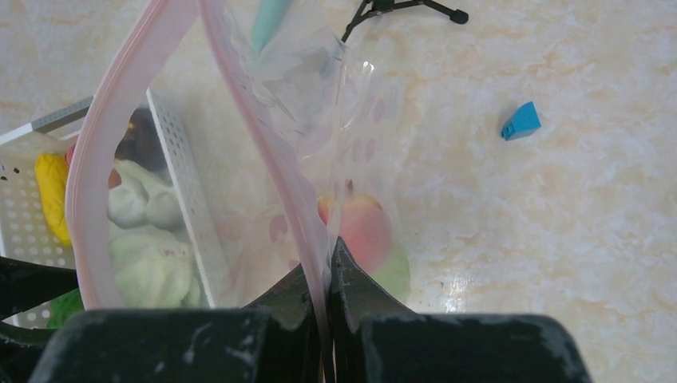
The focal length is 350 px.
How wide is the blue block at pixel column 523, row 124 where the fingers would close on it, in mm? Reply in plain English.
The blue block at pixel column 523, row 124 is roughly 29mm across.
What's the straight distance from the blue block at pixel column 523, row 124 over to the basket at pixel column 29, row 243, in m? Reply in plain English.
Measured in 3D, the distance from the blue block at pixel column 523, row 124 to the basket at pixel column 29, row 243 is 0.58m.
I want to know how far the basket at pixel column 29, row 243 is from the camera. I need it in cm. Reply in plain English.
The basket at pixel column 29, row 243 sits 39cm from the camera.
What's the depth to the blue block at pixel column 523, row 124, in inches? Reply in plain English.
The blue block at pixel column 523, row 124 sits 15in from the camera.
